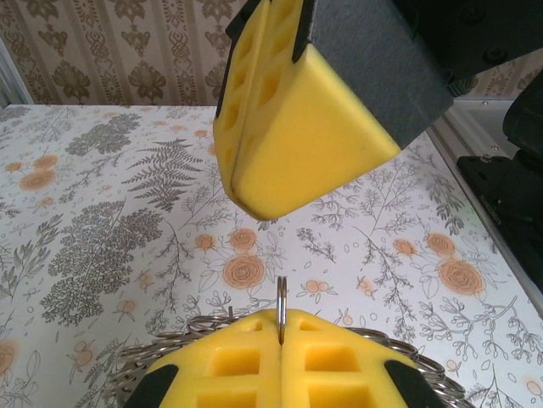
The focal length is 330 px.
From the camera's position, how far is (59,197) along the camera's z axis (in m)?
0.392

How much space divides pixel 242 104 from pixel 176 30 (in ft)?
1.779

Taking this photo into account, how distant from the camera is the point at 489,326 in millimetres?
269

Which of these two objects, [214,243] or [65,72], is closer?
[214,243]

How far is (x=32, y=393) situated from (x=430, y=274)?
33.4 centimetres

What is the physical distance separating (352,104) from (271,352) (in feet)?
0.185

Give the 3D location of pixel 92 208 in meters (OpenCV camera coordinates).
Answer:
(-0.209, 0.005, 0.376)

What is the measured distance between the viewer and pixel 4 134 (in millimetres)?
502

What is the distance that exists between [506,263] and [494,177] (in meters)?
0.134

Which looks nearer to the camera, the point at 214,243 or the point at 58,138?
the point at 214,243

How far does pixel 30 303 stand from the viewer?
286 mm

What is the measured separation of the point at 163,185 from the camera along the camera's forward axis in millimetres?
409

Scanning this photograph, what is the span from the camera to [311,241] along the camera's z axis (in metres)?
0.339

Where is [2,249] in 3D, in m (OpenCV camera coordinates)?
(-0.275, 0.045, 0.331)

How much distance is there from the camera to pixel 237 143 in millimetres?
87

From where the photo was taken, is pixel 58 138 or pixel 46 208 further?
pixel 58 138

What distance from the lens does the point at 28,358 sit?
25.1 cm
